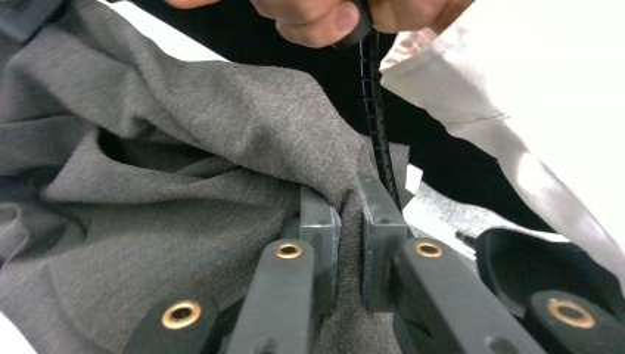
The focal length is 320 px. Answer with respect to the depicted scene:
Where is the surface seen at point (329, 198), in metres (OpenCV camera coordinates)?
(0.005, 0.006, 0.096)

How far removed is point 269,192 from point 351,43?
0.262 feet

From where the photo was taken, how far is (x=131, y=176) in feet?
0.46

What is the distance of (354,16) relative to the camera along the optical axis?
0.441 feet

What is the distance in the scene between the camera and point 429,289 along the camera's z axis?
0.06 m

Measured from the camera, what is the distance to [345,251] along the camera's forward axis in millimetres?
93

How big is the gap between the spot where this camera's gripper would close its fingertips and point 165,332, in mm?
72

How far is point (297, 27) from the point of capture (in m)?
0.14

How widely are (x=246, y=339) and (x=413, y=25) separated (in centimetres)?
14.0

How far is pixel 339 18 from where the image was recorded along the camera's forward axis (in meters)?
0.13

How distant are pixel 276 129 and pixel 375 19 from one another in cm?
8.2

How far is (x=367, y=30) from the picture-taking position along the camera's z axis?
145 millimetres

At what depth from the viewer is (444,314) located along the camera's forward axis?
0.05m

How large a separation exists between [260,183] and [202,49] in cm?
41.7

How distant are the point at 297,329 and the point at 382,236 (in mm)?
37

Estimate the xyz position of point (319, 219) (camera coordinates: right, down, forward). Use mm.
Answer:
(2, 11, 84)

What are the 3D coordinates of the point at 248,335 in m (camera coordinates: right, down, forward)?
(-0.010, 0.024, 0.049)

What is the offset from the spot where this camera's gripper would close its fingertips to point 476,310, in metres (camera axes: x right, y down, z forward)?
(0.019, 0.015, -0.059)

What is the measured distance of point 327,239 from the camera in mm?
81

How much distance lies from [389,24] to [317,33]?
33 millimetres
